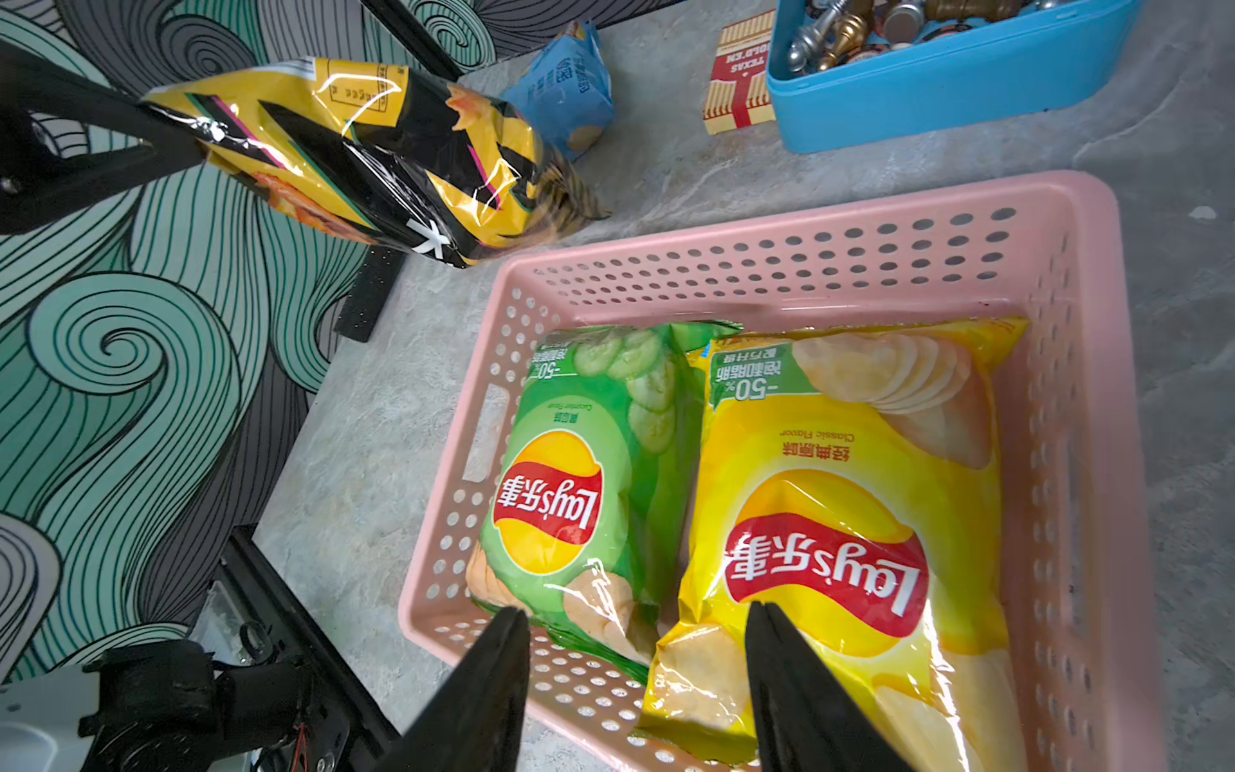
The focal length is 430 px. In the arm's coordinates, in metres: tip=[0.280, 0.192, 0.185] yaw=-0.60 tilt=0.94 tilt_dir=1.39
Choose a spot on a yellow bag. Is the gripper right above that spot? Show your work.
Yellow bag: at (846, 523)
Going straight down, the gripper lands at: (759, 595)
Error right in the image ≈ 0.038 m
Error up in the image ≈ 0.027 m
Image right, in the arm's axes = (cos(yaw), sin(yaw)) = (cos(-0.60), sin(-0.60)) = (0.825, -0.565)
Image up, in the arm's axes = (-sin(yaw), cos(yaw)) = (0.565, 0.825)
Move = error right * image right + error up * image up = 0.038 * (0.825, -0.565) + 0.027 * (0.565, 0.825) = (0.047, 0.001) m
Goal = tip + move = (0.280, 0.192) + (0.047, 0.001) = (0.327, 0.193) m
Distance to move = sqrt(0.047^2 + 0.001^2) = 0.047 m
Lined up (within 0.02 m)? 0.047 >= 0.02, so no
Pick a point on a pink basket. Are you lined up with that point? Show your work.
Pink basket: at (1014, 245)
Going straight down, the gripper lands at: (759, 595)
Error right in the image ≈ 0.124 m
Error up in the image ≈ 0.141 m
Image right, in the arm's axes = (cos(yaw), sin(yaw)) = (cos(-0.60), sin(-0.60)) = (0.825, -0.565)
Image up, in the arm's axes = (-sin(yaw), cos(yaw)) = (0.565, 0.825)
Move = error right * image right + error up * image up = 0.124 * (0.825, -0.565) + 0.141 * (0.565, 0.825) = (0.182, 0.046) m
Goal = tip + move = (0.280, 0.192) + (0.182, 0.046) = (0.462, 0.238) m
Distance to move = sqrt(0.182^2 + 0.046^2) = 0.188 m
Lined up (within 0.02 m)? 0.188 >= 0.02, so no
